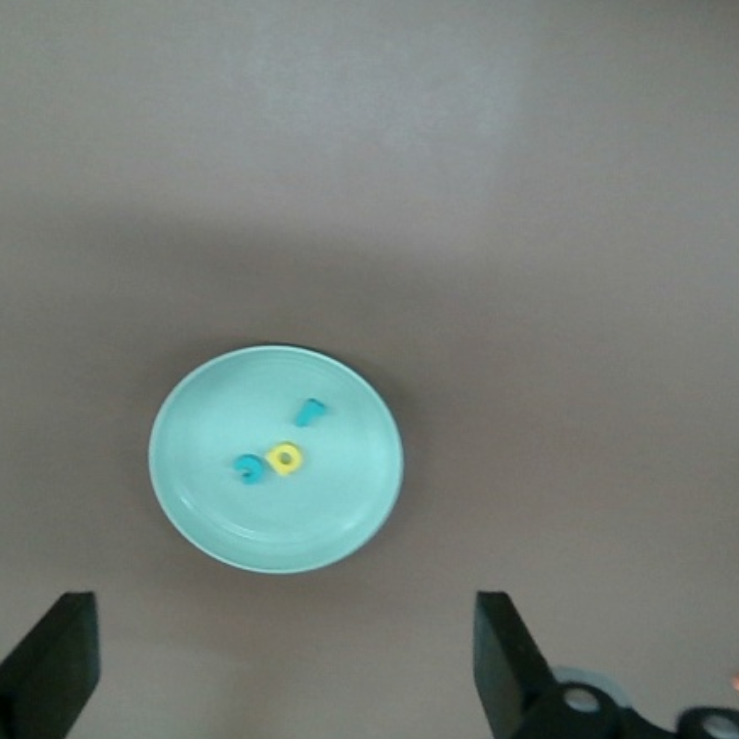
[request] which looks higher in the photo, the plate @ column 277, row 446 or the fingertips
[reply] the plate @ column 277, row 446
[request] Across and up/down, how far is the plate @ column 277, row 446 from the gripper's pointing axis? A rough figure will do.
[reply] 3 centimeters left / 4 centimeters down
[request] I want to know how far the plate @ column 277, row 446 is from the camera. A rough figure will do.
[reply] 53 centimeters
